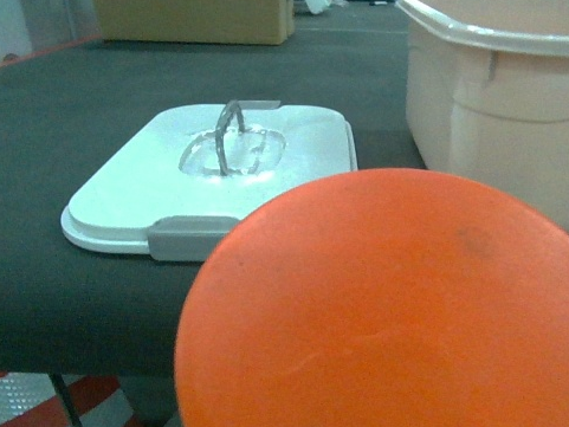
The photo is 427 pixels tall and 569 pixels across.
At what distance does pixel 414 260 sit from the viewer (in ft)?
0.230

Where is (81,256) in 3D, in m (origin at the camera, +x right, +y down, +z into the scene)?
(-0.149, 0.032, 0.359)

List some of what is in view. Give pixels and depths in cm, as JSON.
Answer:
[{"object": "orange disc", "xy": [416, 360], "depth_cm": 6.1}]

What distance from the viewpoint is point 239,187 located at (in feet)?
1.401

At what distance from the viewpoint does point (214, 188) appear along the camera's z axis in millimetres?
424

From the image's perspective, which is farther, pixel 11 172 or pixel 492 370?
pixel 11 172

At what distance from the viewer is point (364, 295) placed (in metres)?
0.068

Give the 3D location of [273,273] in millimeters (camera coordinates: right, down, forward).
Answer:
(-2, 9, 72)

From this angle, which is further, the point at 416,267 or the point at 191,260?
the point at 191,260

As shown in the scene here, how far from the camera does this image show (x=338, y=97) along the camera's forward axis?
0.760 metres

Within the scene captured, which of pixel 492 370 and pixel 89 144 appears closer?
pixel 492 370

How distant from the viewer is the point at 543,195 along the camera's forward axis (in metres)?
0.307

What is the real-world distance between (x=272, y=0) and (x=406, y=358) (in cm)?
123.4

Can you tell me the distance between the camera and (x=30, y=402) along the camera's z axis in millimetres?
698

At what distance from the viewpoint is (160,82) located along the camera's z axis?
0.860 m

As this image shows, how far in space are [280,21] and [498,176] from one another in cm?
101.9

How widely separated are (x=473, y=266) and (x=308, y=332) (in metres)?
0.027

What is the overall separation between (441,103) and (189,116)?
1.122ft
